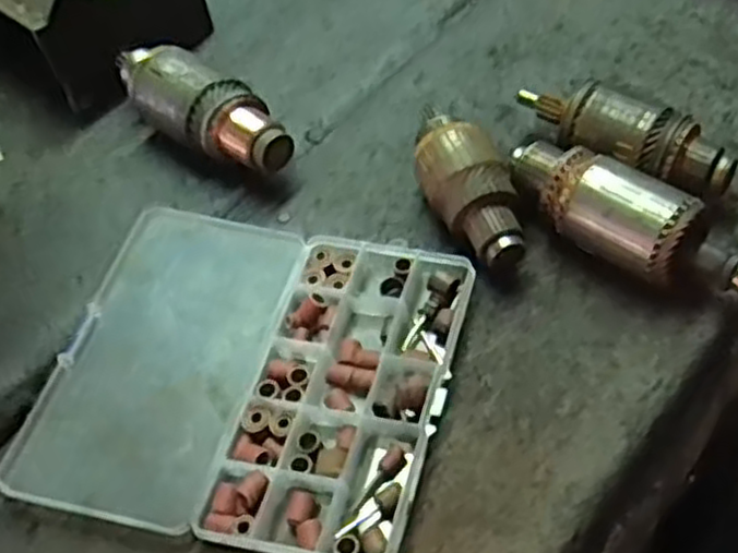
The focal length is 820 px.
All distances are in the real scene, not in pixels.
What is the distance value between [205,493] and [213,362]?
74mm

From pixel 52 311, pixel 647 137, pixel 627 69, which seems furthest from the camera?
pixel 627 69

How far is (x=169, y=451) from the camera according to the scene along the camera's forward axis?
0.429m

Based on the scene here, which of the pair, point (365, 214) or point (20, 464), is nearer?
point (20, 464)

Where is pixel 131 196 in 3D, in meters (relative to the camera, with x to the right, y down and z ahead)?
(-0.143, -0.049, 0.538)

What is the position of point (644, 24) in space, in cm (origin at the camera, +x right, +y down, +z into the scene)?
(20.0, -18.3, 57.1)

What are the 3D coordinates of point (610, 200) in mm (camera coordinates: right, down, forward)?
(129, -41, 421)

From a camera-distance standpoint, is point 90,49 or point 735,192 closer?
point 735,192

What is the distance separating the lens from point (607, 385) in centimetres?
41.0

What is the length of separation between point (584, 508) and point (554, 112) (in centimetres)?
24.2

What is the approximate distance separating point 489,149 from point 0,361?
290 millimetres

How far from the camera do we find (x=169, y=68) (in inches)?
20.66

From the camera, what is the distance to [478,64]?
0.570 meters

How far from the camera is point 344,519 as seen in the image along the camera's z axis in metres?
0.395

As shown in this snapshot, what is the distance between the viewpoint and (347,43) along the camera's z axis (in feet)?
1.974

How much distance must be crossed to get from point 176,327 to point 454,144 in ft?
0.599

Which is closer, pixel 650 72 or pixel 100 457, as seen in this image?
pixel 100 457

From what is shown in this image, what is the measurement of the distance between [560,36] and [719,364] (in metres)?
0.274

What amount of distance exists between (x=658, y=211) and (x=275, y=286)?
8.48 inches

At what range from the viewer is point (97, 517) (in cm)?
41.9

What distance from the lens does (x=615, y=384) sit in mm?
410

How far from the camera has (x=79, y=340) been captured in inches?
18.29

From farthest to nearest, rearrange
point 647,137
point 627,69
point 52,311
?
point 627,69, point 52,311, point 647,137
